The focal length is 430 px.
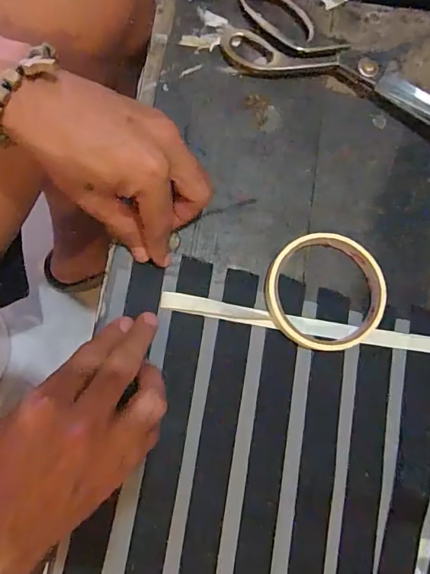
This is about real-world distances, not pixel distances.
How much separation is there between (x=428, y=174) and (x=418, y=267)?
7.7cm

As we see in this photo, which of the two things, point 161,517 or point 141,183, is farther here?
point 161,517

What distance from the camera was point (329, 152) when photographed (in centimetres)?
35.6

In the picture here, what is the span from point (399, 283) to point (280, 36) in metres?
0.224

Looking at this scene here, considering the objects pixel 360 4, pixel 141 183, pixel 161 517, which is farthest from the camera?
pixel 360 4

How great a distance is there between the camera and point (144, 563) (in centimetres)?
32.0

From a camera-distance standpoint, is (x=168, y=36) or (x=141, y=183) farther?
(x=168, y=36)

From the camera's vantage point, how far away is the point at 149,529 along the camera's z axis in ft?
1.076

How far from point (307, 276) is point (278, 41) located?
197 mm

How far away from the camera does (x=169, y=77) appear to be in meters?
0.348

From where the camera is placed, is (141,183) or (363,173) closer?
(141,183)

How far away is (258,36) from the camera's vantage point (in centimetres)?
35.3

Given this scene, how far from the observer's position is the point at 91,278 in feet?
2.133

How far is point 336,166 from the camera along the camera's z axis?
0.356 meters

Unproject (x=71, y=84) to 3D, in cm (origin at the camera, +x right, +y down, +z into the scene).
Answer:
(-8.7, -12.3, 24.6)

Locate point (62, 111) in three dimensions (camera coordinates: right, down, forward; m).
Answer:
(-0.089, -0.104, 0.240)

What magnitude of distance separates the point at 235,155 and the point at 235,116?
1.34 inches

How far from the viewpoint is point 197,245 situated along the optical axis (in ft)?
1.096

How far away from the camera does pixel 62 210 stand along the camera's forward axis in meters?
0.543

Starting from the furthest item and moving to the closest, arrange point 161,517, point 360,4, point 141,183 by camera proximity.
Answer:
point 360,4 > point 161,517 > point 141,183

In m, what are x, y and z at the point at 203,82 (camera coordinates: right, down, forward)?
(-0.011, -0.173, 0.351)

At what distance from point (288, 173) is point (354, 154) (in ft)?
0.184

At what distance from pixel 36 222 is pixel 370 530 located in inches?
22.23
